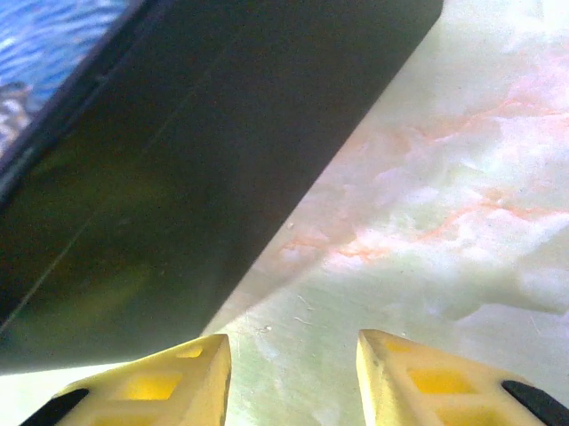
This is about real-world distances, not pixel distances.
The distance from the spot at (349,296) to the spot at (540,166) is 0.07 m.
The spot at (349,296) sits 0.11 m from the camera.
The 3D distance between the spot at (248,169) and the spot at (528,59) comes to 0.10 m.
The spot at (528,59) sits 0.12 m from the camera.
